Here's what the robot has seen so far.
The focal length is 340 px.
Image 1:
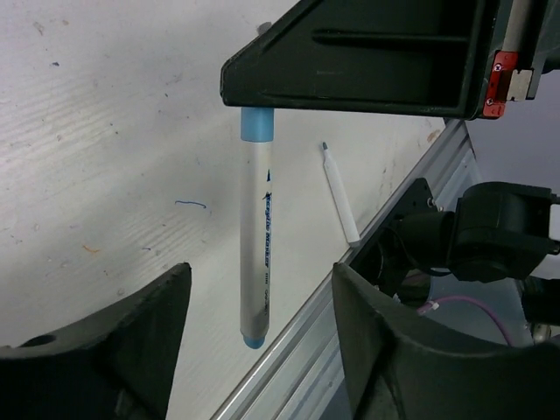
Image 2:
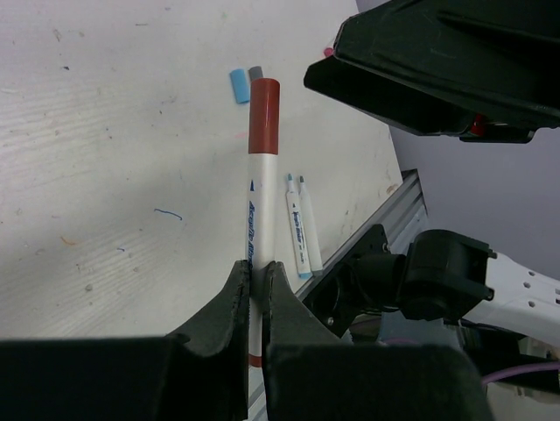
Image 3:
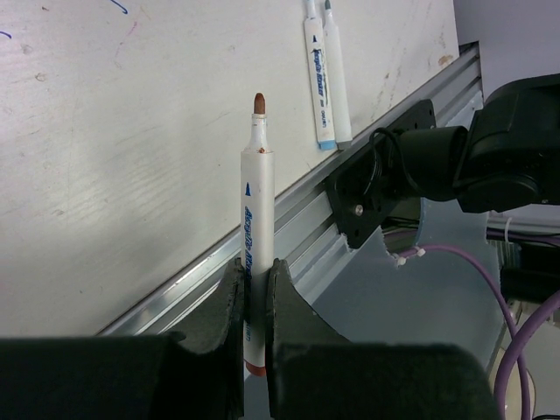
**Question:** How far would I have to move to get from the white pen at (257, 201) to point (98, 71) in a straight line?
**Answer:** 104 millimeters.

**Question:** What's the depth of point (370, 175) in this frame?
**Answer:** 297 millimeters.

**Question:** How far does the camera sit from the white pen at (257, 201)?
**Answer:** 118 millimeters.

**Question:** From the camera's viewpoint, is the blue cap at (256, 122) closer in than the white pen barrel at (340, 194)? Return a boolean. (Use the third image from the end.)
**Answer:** True

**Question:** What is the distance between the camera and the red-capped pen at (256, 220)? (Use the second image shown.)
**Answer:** 136 millimeters.

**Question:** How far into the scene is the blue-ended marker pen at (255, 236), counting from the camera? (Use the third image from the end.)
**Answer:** 137 millimeters.

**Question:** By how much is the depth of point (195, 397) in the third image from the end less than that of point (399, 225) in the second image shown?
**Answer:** 328 millimeters.

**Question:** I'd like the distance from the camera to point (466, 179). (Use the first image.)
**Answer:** 565 millimeters.

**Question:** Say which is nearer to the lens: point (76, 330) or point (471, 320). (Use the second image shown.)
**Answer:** Point (76, 330).

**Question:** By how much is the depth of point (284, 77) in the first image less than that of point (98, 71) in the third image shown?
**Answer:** 37 millimeters.

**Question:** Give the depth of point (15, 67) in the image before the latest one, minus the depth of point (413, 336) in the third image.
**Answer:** -206 millimeters.

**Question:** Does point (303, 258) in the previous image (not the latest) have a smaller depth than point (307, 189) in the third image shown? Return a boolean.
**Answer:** False

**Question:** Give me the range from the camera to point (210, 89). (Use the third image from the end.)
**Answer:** 263 millimeters.

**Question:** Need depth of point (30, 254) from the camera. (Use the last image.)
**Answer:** 141 millimeters.

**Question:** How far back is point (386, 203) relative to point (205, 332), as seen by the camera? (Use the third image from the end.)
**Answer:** 166 millimeters.

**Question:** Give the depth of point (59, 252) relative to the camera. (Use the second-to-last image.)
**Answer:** 205 millimeters.

